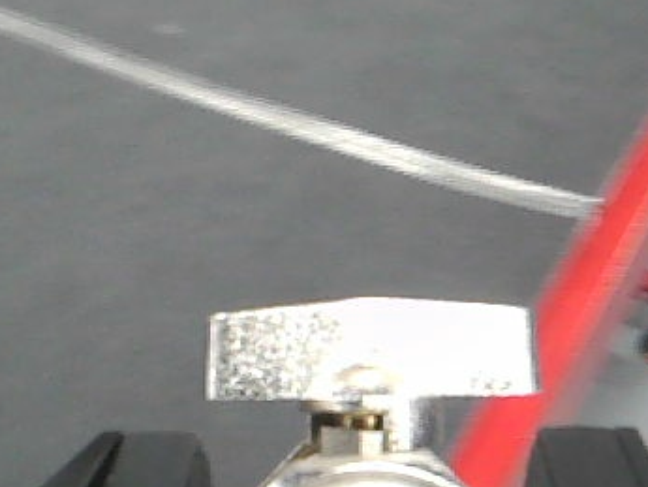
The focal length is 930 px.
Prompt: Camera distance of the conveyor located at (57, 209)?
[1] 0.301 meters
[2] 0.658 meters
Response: 2

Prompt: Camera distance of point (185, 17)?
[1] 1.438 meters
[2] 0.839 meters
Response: 2

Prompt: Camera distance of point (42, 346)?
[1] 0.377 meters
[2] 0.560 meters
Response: 2

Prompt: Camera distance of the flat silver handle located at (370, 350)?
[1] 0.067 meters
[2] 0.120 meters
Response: 2

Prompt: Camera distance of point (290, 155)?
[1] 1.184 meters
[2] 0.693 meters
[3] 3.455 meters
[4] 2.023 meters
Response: 2

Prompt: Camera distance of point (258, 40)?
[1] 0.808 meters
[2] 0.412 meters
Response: 1

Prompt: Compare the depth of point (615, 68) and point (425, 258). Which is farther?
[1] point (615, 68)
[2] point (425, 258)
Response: 1

